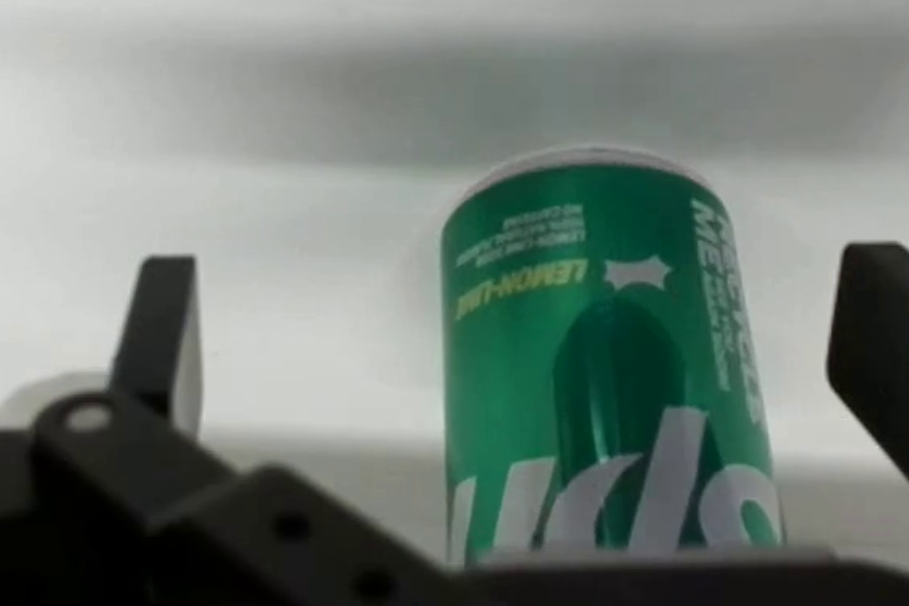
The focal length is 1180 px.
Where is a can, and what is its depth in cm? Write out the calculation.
Position in the image: (524, 367)
Endpoints: (443, 362), (753, 343)
Size in the image = √((753 − 443)² + (362 − 343)²) = 311 px
Actual size ≈ 5.7 cm
Depth = focal length × actual size / size in the image = 1180 × 5.7 / 311 = 21.6 cm
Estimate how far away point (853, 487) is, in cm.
36.3
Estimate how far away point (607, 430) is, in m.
0.200
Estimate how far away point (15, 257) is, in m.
0.267
